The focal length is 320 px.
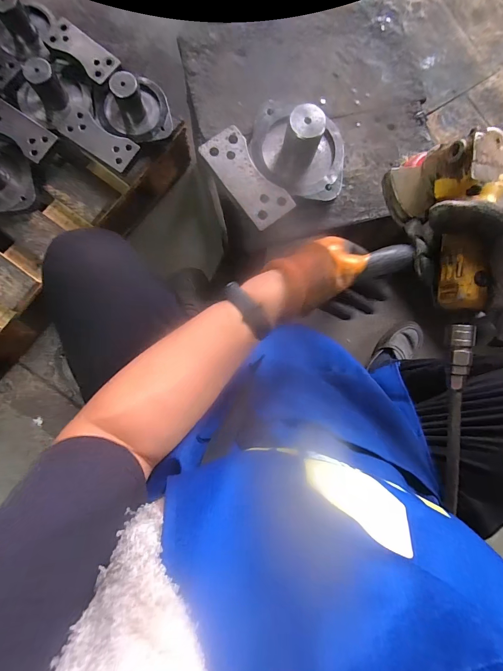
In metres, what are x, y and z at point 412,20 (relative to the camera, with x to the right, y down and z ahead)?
(0.386, -0.754, 0.770)

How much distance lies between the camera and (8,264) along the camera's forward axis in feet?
2.06

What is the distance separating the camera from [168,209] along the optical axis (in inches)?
30.39

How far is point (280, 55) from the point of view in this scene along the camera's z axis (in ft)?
1.68

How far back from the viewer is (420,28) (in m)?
0.77

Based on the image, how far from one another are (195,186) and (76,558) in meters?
0.79

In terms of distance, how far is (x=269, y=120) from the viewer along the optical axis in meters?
0.47

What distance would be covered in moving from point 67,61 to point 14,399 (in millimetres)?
726

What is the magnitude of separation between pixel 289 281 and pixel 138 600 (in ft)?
0.78

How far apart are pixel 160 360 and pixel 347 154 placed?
45.3 centimetres

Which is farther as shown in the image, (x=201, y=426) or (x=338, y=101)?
(x=338, y=101)

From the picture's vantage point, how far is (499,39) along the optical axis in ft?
2.60

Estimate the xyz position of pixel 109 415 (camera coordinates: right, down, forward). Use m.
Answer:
(-0.114, 0.064, 0.258)

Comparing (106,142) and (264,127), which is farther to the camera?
(106,142)

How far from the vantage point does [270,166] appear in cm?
48.0

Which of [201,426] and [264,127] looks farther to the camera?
[264,127]

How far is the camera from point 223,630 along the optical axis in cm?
12.9

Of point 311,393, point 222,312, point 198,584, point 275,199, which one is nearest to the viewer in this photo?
point 198,584

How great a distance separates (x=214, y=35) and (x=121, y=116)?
25.2 centimetres

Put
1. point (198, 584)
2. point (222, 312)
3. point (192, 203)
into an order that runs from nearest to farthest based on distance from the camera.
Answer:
1. point (198, 584)
2. point (222, 312)
3. point (192, 203)

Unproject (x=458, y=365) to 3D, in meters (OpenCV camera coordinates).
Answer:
(0.196, 0.029, 0.306)

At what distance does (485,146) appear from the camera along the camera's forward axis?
0.958ft

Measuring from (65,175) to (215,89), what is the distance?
360 mm
